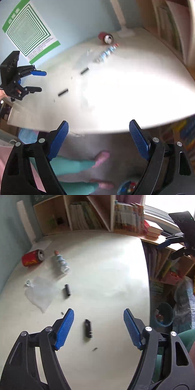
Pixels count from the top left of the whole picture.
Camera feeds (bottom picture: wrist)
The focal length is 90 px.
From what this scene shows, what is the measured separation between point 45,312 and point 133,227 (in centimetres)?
60.8

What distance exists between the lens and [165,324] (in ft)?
2.186

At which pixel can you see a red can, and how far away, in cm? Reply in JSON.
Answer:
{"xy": [32, 258], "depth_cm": 33.2}

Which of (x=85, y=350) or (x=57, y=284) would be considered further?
(x=57, y=284)

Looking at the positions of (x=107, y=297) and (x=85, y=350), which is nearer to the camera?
(x=85, y=350)

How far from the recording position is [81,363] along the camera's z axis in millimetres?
195

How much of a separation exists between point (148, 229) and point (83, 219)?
1.292 ft

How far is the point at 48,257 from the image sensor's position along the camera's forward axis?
0.410 metres

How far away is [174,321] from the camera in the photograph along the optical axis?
67.9 centimetres

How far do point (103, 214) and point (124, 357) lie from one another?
0.617 metres

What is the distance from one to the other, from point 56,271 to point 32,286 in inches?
4.98

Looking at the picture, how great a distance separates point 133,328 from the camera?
8.2 centimetres

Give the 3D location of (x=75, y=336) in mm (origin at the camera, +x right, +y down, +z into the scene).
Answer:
(-60, 123, 234)

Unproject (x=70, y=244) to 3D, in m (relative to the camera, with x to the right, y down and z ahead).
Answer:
(-0.150, -0.269, 0.452)

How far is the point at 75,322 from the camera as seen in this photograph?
10.00 inches

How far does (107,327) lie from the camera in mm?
243

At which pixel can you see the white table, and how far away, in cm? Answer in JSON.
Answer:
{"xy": [106, 262], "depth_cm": 36.3}

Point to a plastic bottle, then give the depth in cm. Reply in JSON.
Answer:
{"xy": [61, 262], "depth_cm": 33.7}

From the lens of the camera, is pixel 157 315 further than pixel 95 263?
Yes

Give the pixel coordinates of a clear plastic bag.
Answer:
(41, 293)

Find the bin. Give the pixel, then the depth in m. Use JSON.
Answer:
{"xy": [164, 315], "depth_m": 0.750}

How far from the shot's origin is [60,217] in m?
0.545
